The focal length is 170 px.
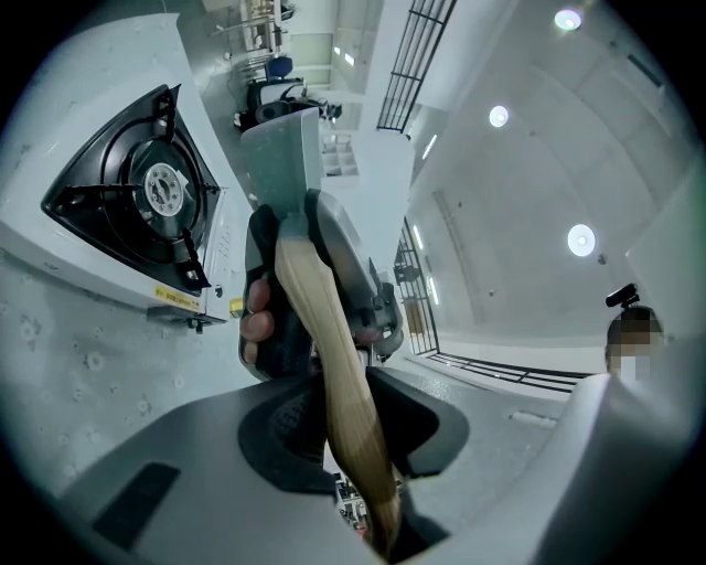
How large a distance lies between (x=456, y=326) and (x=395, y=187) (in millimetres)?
5607

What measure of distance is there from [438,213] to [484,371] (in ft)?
19.656

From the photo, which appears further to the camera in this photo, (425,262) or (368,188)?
(425,262)

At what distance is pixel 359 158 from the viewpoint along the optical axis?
2.975 m

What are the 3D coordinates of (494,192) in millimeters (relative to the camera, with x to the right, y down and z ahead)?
(4098, -2662, 3564)

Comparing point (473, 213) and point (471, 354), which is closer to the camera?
point (471, 354)

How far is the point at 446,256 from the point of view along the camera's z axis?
20.031 ft

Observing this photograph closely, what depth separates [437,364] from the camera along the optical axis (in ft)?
9.263

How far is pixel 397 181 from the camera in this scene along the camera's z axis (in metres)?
3.042

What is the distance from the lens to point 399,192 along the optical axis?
9.827ft

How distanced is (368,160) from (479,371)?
4653 millimetres

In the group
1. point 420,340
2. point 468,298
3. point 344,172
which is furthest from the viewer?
point 468,298

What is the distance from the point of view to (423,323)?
443.2cm

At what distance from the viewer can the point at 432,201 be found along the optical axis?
20.514 feet

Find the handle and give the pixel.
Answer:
(320,342)

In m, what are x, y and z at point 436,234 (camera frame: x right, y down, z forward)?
(3.548, -2.132, 6.461)

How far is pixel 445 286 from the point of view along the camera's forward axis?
6.341 meters

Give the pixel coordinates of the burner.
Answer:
[143,188]

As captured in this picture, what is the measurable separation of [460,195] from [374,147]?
3.689 metres
